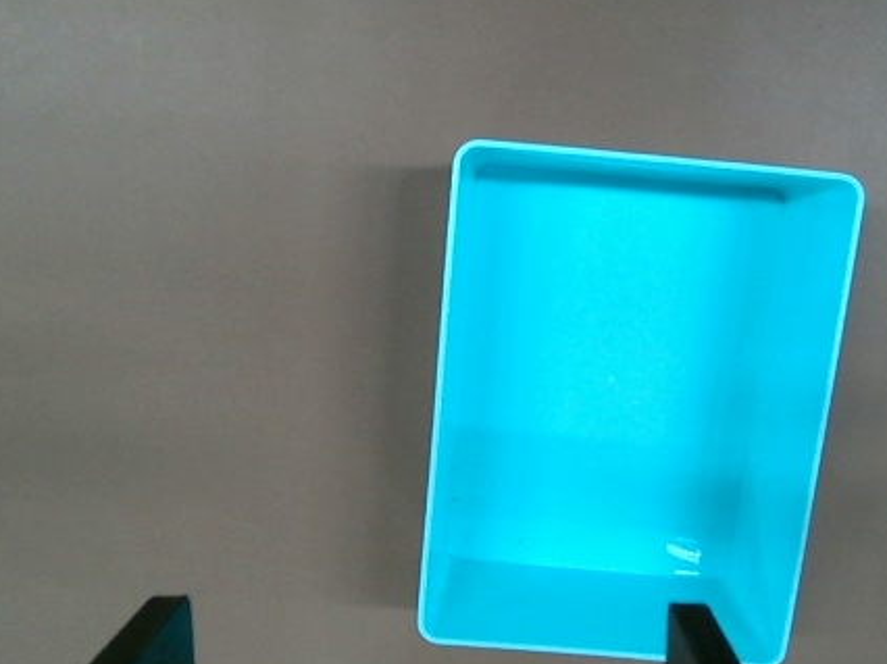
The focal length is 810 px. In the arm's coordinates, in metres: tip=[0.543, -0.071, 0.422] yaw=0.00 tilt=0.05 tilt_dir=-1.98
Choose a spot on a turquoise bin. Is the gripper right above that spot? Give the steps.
Turquoise bin: at (644, 304)
Where the gripper would land: (479, 320)
Gap right in the image ≈ 0.113 m
Gap up in the image ≈ 0.010 m
Image right, in the arm's axes = (cos(yaw), sin(yaw)) = (cos(0.00), sin(0.00)) = (1.000, 0.000)
Image up, in the arm's axes = (-sin(yaw), cos(yaw)) = (0.000, 1.000)
Move = gap right * image right + gap up * image up = 0.113 * (1.000, 0.000) + 0.010 * (0.000, 1.000) = (0.113, 0.010) m
Target = tip + move = (0.543, -0.071) + (0.113, 0.010) = (0.656, -0.061) m
Length of the move = sqrt(0.113^2 + 0.010^2) = 0.113 m
Lined up (within 0.02 m)? 0.113 >= 0.02, so no
